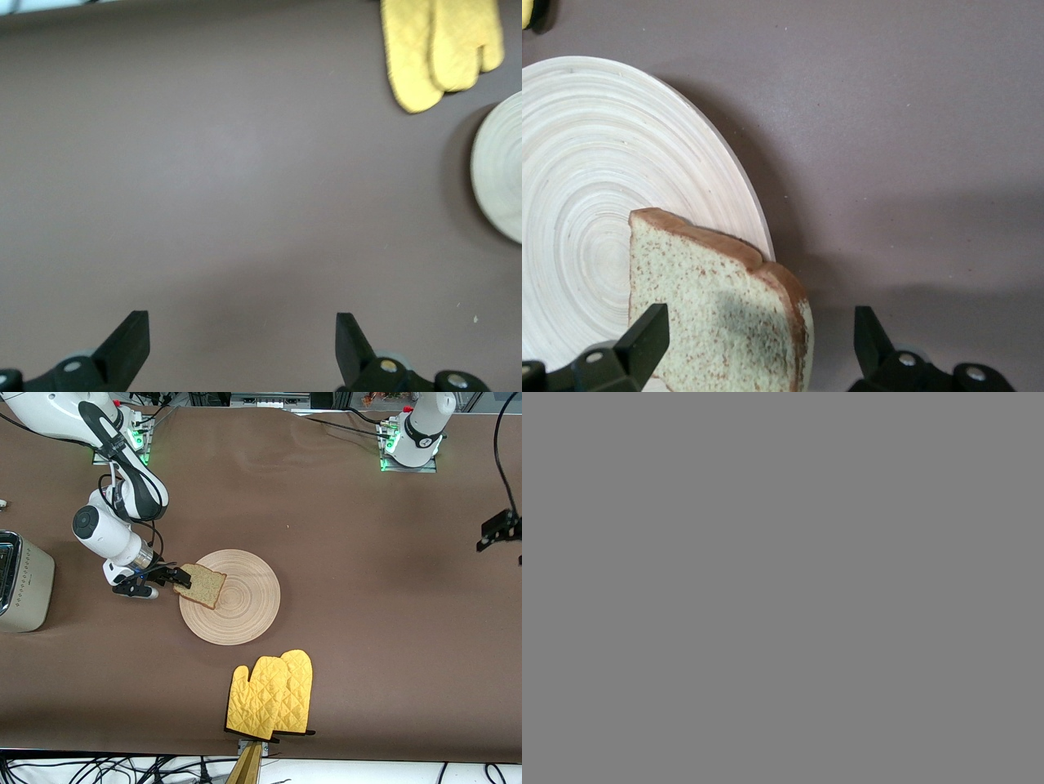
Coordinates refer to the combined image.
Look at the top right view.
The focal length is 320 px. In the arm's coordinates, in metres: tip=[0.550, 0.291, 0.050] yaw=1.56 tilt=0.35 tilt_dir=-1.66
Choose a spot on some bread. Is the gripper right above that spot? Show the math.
Bread: at (719, 319)
Where the gripper would land: (764, 312)
Error right in the image: about -0.027 m
Error up in the image: about -0.008 m
Image right, in the arm's axes = (cos(yaw), sin(yaw)) = (cos(1.56), sin(1.56)) = (0.011, 1.000)
Image up, in the arm's axes = (-sin(yaw), cos(yaw)) = (-1.000, 0.011)
Move = error right * image right + error up * image up = -0.027 * (0.011, 1.000) + (-0.008) * (-1.000, 0.011) = (0.008, -0.027) m
Goal = tip + move = (0.550, 0.291) + (0.008, -0.027) = (0.558, 0.264) m
Length of the move = sqrt(0.008^2 + (-0.027)^2) = 0.028 m
Lined up (within 0.02 m)? 0.028 >= 0.02, so no
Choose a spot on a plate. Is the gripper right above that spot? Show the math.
Plate: at (596, 188)
Where the gripper would land: (764, 312)
Error right in the image: about -0.146 m
Error up in the image: about 0.062 m
Image right, in the arm's axes = (cos(yaw), sin(yaw)) = (cos(1.56), sin(1.56)) = (0.011, 1.000)
Image up, in the arm's axes = (-sin(yaw), cos(yaw)) = (-1.000, 0.011)
Move = error right * image right + error up * image up = -0.146 * (0.011, 1.000) + 0.062 * (-1.000, 0.011) = (-0.064, -0.145) m
Goal = tip + move = (0.550, 0.291) + (-0.064, -0.145) = (0.486, 0.146) m
Length of the move = sqrt((-0.064)^2 + (-0.145)^2) = 0.158 m
Lined up (within 0.02 m)? 0.158 >= 0.02, so no
